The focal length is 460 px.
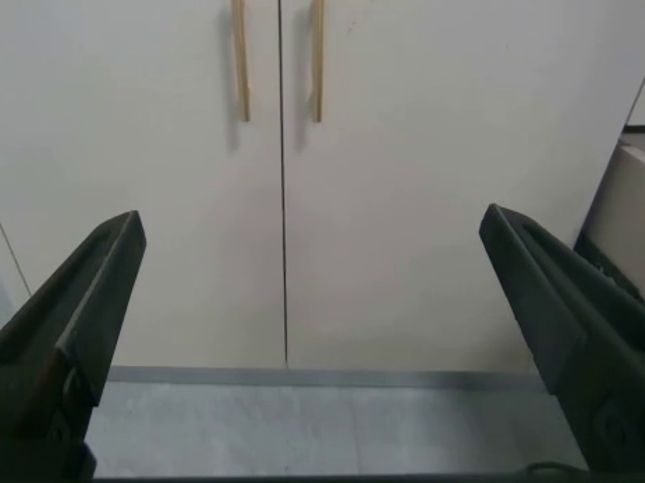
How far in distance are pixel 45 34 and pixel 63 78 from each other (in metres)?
0.046

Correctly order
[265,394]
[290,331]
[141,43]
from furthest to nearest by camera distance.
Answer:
[265,394] → [290,331] → [141,43]

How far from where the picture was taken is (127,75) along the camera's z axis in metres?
0.479

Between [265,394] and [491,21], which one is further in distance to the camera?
[265,394]

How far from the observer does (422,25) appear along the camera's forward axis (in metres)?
0.470

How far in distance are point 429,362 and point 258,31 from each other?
0.565 meters

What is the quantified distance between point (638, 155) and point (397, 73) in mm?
300

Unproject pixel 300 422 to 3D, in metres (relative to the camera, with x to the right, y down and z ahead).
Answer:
(-0.041, 0.317, 0.794)

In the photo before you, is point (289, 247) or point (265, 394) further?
point (265, 394)

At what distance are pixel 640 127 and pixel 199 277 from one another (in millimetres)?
578

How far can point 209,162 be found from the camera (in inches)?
21.36

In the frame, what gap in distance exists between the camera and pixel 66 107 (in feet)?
1.620

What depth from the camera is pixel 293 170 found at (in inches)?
21.84

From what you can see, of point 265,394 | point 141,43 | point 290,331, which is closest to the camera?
point 141,43

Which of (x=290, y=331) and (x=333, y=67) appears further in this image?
(x=290, y=331)

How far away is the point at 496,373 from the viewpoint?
84.5 centimetres

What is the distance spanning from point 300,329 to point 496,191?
343 mm

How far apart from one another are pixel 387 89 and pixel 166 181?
284 mm

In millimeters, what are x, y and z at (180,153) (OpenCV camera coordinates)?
(-171, -105, 533)

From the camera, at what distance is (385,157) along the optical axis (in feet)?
1.810

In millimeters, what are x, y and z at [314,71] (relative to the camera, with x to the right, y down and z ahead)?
(-10, -174, 467)

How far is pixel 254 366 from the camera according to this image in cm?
75.9

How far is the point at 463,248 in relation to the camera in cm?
63.4
